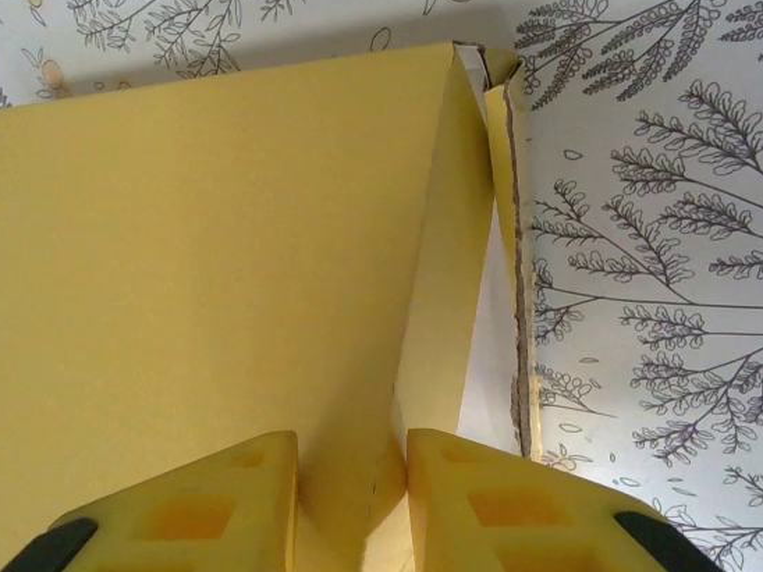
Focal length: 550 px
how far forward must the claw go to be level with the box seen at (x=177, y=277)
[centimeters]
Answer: roughly 4.3 centimeters
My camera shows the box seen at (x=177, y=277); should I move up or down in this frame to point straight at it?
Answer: up
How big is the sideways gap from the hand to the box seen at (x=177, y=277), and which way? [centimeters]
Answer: left 4.0 centimeters
